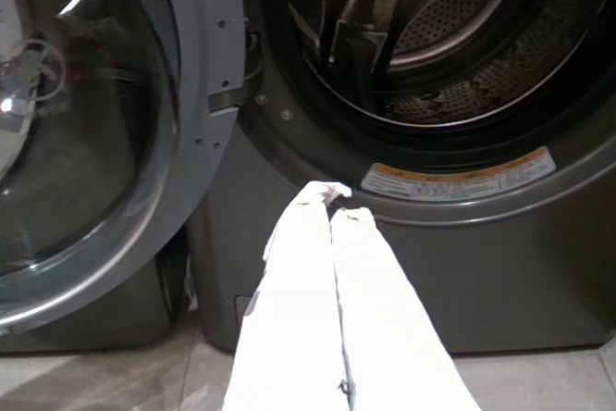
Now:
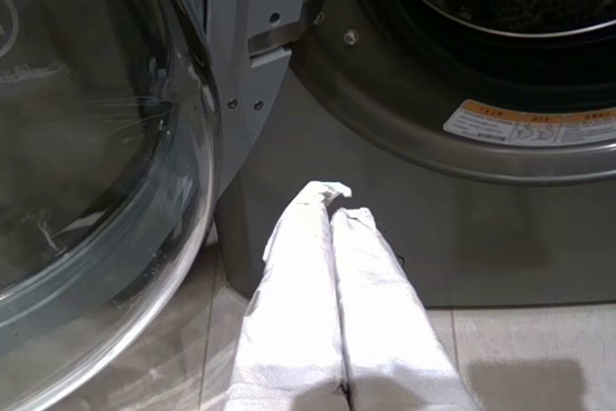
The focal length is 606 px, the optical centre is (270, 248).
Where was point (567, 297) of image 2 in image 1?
[489, 345]
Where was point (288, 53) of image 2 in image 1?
[235, 109]
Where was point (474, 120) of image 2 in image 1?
[383, 180]
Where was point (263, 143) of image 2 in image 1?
[226, 192]
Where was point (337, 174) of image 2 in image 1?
hidden
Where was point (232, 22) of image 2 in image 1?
[196, 83]
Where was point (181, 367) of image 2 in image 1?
[160, 405]
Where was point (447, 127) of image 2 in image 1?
[364, 185]
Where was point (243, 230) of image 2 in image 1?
[214, 275]
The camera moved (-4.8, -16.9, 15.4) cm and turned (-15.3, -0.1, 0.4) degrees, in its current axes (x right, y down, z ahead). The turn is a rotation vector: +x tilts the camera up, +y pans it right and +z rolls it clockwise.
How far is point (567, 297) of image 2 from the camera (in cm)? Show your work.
In image 1: (489, 345)
Lens distortion: small
Corrected for the turn = (489, 345) rotated by (15.3, 0.1, -0.4) degrees = (489, 181)
Disparity in y = 181 - 297 = -116 px
Pixels from centre = 181 - 248 = -67 px
Depth = (focal length * move down - pixels from centre * move ahead) / disparity = (606 * (-16.9) - (-67) * 15.4) / (-116) = (-10241.4 - (-1031.8)) / (-116) = -9209.6 / (-116) = 79.4 cm
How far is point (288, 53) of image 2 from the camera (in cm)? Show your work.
In image 1: (235, 109)
Lens distortion: small
Corrected for the turn = (235, 109) rotated by (15.3, 0.1, -0.4) degrees = (231, -77)
Disparity in y = -77 - 53 = -130 px
Pixels from centre = -77 - 248 = -325 px
Depth = (focal length * move down - pixels from centre * move ahead) / disparity = (606 * (-16.9) - (-325) * 15.4) / (-130) = (-10241.4 - (-5005)) / (-130) = -5236.4 / (-130) = 40.3 cm
